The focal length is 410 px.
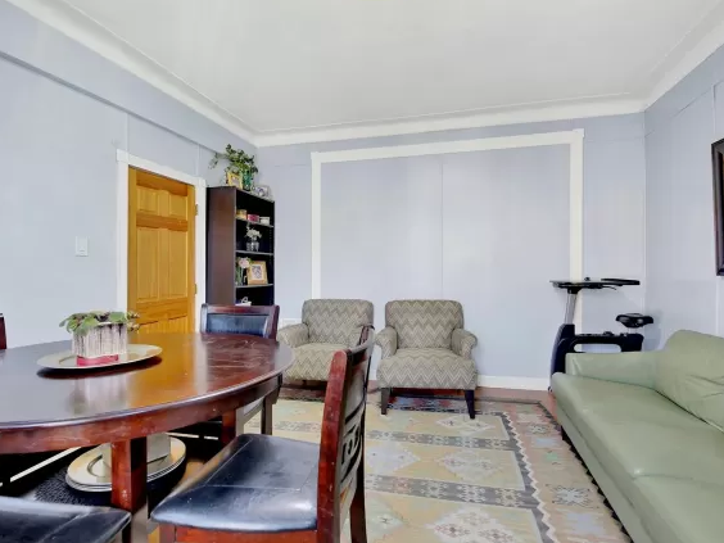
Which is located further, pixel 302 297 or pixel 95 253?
pixel 302 297

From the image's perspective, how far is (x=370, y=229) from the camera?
4337 mm

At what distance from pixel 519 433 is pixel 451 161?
8.33 ft

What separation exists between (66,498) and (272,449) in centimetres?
64

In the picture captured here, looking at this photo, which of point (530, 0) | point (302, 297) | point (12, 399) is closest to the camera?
point (12, 399)

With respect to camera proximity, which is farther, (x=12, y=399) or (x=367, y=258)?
(x=367, y=258)

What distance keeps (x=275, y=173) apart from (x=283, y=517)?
4.03 m

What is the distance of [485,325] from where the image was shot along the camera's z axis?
4.05 m

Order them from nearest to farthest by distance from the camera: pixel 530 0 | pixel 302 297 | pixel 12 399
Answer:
pixel 12 399 → pixel 530 0 → pixel 302 297

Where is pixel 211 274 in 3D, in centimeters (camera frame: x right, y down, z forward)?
(-143, 2, 388)

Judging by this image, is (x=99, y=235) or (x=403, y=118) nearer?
(x=99, y=235)

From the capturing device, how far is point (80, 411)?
0.93 metres

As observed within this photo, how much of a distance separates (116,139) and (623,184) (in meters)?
4.17

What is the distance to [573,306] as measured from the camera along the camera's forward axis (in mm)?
3625

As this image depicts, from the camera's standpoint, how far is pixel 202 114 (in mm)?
3704

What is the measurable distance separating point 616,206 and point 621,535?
113 inches

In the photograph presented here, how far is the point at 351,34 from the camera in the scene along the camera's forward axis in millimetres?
2612

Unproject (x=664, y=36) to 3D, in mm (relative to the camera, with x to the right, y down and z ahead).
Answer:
(1953, -1522, 2729)

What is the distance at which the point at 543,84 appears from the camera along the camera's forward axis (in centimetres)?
337

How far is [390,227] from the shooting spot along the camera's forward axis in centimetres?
428

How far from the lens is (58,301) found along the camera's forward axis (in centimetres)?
248

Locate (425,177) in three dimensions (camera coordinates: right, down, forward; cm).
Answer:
(63, -95, 419)

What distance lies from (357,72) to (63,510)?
3059 mm
